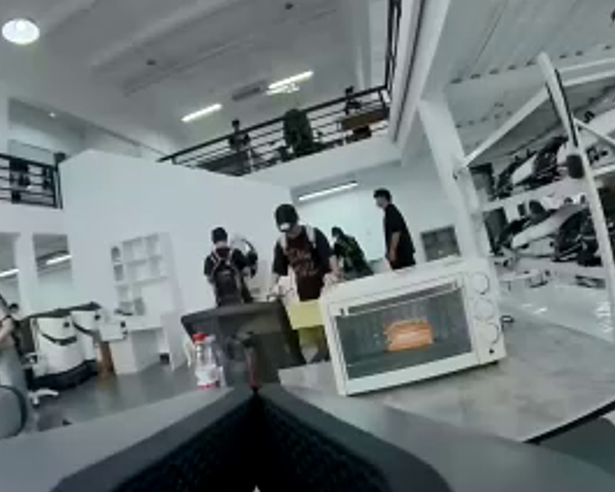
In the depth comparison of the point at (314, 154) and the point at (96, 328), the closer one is the point at (96, 328).
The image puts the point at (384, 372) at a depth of 35.3 inches.
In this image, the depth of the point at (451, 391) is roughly 30.7 inches.
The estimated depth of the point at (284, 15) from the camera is 210.4 inches.
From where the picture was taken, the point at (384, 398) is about 33.1 inches away.
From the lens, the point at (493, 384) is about 29.5 inches away.
